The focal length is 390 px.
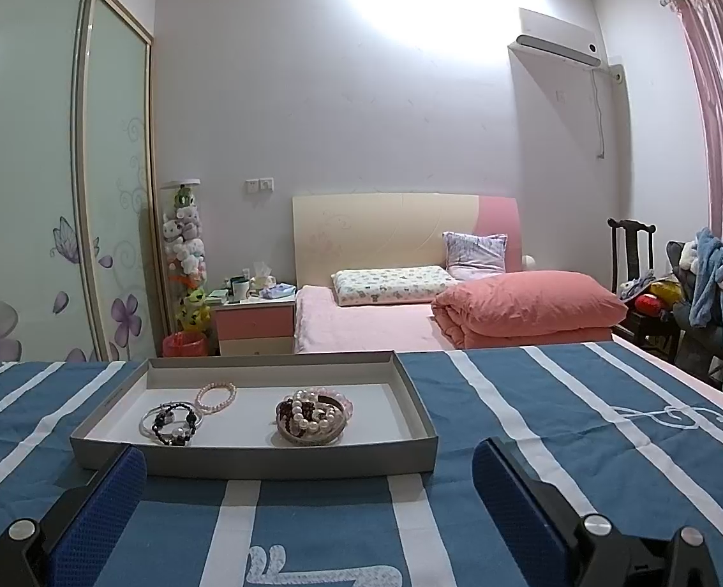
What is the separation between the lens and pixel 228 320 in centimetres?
206.0

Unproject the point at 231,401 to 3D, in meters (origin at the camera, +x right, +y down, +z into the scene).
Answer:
(-0.145, 0.121, 0.417)

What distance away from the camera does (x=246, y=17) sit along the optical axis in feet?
6.69

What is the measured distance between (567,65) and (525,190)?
118.4cm

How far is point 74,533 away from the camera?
0.175ft

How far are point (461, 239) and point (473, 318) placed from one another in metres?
1.14

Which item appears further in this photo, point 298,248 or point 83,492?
point 298,248

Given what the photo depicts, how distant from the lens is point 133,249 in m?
1.89

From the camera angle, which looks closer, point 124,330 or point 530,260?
point 124,330

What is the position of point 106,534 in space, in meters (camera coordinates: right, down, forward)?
(-0.060, 0.058, 0.067)

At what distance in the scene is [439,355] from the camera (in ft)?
1.85

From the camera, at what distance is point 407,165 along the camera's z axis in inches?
93.55

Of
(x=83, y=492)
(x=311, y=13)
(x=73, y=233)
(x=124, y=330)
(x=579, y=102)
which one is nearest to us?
(x=83, y=492)

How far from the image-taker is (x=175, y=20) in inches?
77.19

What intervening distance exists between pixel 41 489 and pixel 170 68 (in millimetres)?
2617

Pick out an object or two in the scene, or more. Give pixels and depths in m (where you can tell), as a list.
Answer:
- dark beaded bracelet (172, 422)
- shallow grey tray (247, 464): 0.277 m
- cluttered chair (720, 293)
- pink bead bracelet (216, 397)
- small metal dish (314, 421): 0.351 m

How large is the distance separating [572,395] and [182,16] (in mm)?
2892

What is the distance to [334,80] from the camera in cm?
221.3
